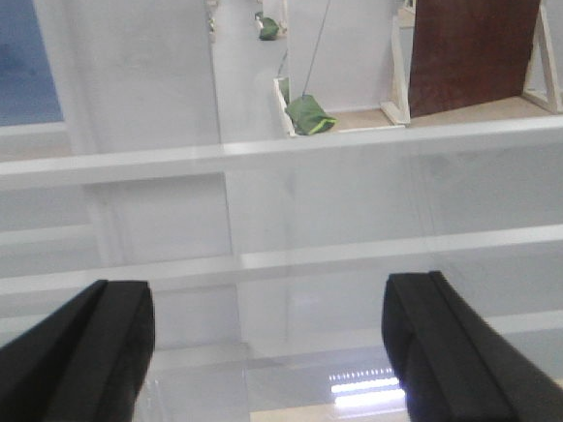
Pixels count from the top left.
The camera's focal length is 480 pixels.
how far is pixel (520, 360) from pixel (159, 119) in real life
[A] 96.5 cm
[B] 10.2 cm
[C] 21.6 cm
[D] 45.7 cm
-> C
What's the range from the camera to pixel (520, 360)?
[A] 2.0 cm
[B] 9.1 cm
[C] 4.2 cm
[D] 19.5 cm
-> B
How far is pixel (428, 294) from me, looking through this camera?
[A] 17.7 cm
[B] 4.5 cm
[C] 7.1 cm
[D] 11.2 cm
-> D
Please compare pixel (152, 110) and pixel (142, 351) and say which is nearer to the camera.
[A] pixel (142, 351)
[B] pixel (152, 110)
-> A
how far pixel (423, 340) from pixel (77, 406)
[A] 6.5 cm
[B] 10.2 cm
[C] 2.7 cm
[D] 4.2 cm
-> A
